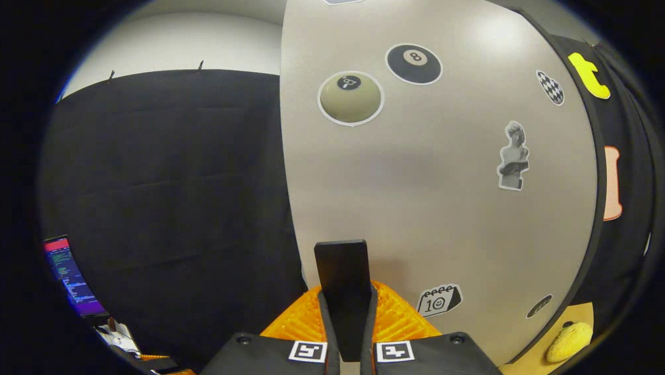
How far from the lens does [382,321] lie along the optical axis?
0.263ft

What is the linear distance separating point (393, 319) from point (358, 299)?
3.4 centimetres

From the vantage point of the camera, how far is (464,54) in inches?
5.31

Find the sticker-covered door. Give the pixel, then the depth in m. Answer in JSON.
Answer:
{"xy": [442, 185], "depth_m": 0.137}

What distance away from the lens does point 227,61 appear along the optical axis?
1.257m

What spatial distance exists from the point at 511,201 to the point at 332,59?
0.203 meters

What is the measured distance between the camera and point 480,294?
13.7 centimetres

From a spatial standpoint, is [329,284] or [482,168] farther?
[482,168]

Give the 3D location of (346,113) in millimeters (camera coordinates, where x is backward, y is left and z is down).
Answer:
(-141, -9, -60)

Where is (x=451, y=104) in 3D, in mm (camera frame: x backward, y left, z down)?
(-137, -93, -77)

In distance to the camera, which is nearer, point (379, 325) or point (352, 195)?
point (379, 325)

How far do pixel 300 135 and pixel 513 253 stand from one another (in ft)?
0.727

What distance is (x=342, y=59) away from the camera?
0.140 m

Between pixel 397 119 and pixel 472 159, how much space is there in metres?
0.070

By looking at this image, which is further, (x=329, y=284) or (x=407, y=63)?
(x=407, y=63)

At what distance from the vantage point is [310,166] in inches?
5.64

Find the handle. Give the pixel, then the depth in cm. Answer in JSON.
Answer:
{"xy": [341, 271], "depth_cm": 11.3}

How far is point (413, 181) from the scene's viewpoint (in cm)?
13.7

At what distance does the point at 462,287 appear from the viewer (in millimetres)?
137
